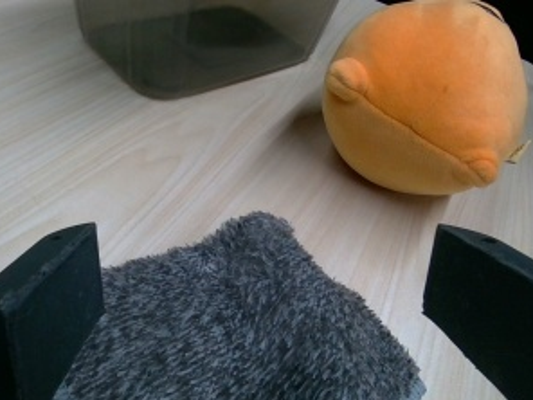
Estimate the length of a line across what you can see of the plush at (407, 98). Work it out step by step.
Actual size ≈ 11.5 cm
Opposite edges: (323, 98), (526, 98)
Size in pixels = 526 - 323 = 203 px
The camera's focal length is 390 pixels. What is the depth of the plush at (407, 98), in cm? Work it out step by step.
Distance from the camera = focal length · actual size / size in pixels = 390 · 11.5 / 203 = 22.1 cm
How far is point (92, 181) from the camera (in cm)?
23.1
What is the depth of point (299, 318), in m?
0.145
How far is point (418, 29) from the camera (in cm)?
21.3
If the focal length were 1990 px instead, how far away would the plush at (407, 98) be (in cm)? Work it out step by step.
Distance from the camera = focal length · actual size / size in pixels = 1990 · 11.5 / 203 = 112.7 cm
